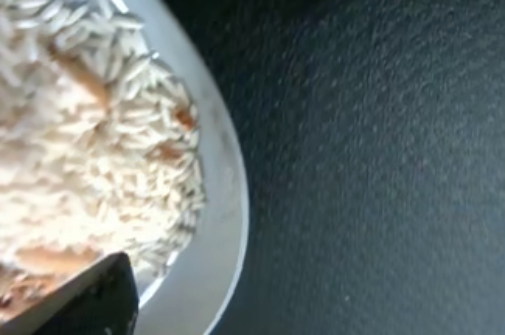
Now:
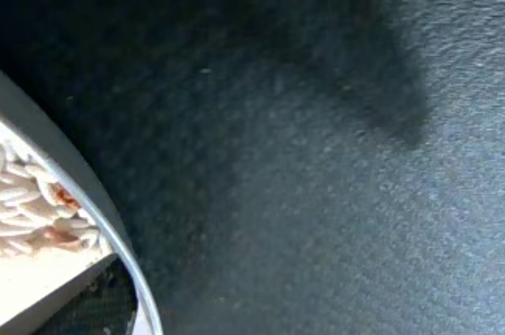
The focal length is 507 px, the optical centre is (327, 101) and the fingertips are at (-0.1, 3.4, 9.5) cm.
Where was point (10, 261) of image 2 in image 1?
[129, 169]
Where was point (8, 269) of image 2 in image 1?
[126, 177]
